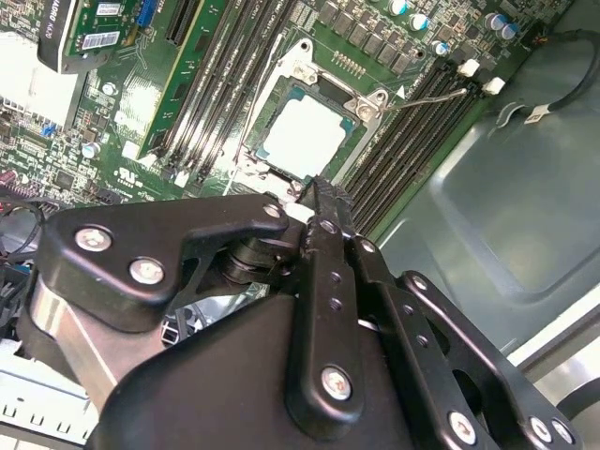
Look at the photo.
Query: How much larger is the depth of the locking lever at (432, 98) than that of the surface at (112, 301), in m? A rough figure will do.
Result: 0.17
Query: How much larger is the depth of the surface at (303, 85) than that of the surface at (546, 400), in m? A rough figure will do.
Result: 0.14
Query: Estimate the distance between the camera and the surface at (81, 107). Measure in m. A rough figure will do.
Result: 0.24
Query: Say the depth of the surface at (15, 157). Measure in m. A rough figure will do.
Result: 0.25
